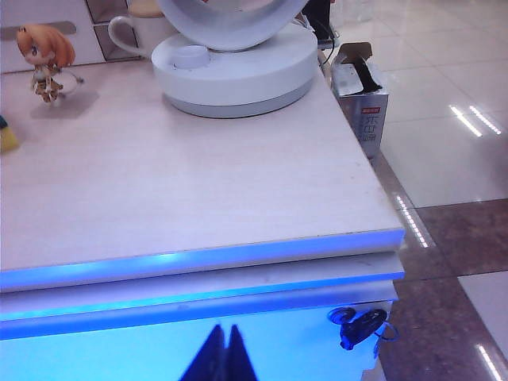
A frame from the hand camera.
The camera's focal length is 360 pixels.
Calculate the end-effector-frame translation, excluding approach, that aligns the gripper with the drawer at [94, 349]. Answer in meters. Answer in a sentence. Depth aside, aligning with the drawer at [94, 349] needs a move of 0.132 metres to the left and 0.193 metres down.
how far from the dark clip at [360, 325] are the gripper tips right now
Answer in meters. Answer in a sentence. The gap between the jaw tips and the dark clip at [360, 325] is about 0.230 metres.
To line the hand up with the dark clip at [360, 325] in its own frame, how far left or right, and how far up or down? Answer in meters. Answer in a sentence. The alignment correction needed for the dark clip at [360, 325] in gripper coordinates is 0.089 metres to the right and 0.165 metres down.
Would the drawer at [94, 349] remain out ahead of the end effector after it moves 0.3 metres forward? No
